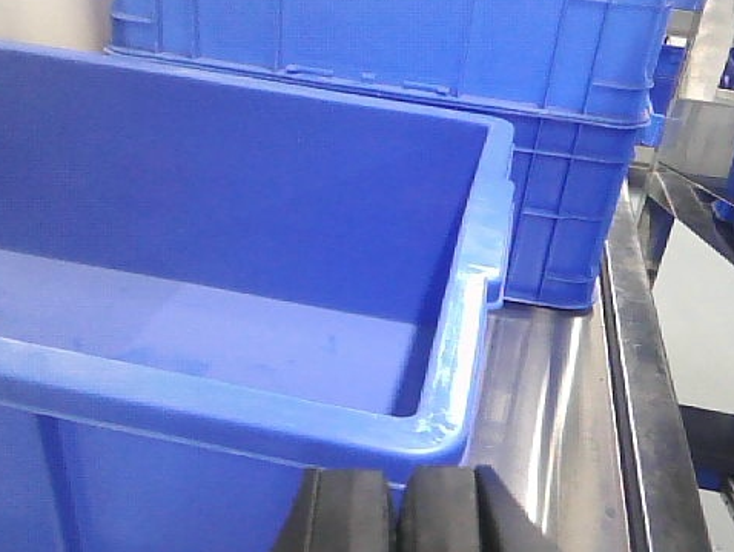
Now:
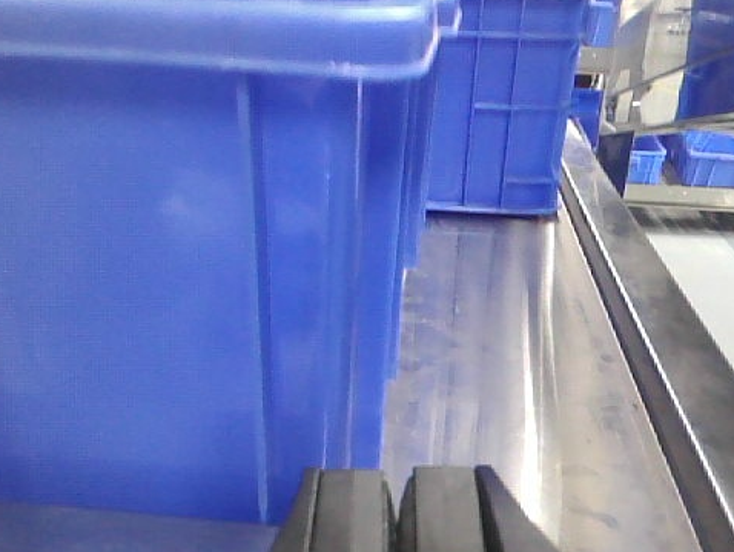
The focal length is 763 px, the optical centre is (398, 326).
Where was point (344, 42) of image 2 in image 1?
[401, 457]
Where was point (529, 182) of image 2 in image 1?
[567, 280]
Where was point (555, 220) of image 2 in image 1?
[588, 314]
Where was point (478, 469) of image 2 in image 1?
on the gripper
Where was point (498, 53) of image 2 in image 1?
[550, 168]
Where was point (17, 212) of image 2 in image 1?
[143, 482]
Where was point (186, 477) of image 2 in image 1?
out of view
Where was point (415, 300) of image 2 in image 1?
hidden
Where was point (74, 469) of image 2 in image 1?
out of view
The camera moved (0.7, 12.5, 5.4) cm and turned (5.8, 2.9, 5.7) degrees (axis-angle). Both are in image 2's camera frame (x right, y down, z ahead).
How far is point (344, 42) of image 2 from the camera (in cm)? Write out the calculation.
In image 1: (401, 457)
Lens distortion: small
With the camera's turn undone = (401, 457) rotated by (-5.8, -2.9, -5.7) degrees = (379, 539)
Disparity in y = 539 - 42 = 497 px
Pixels from centre = 539 - 326 = 213 px
Depth = (focal length * move down - pixels from centre * move ahead) / disparity = (763 * 12.5 - 213 * 5.4) / 497 = (9537.5 - 1150.2) / 497 = 8387.3 / 497 = 16.9 cm
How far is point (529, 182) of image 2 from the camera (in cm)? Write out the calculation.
In image 1: (567, 280)
Lens distortion: small
With the camera's turn undone = (567, 280) rotated by (-5.8, -2.9, -5.7) degrees = (525, 343)
Disparity in y = 343 - 182 = 161 px
Pixels from centre = 343 - 326 = 17 px
Depth = (focal length * move down - pixels from centre * move ahead) / disparity = (763 * 12.5 - 17 * 5.4) / 161 = (9537.5 - 91.8) / 161 = 9445.7 / 161 = 58.7 cm
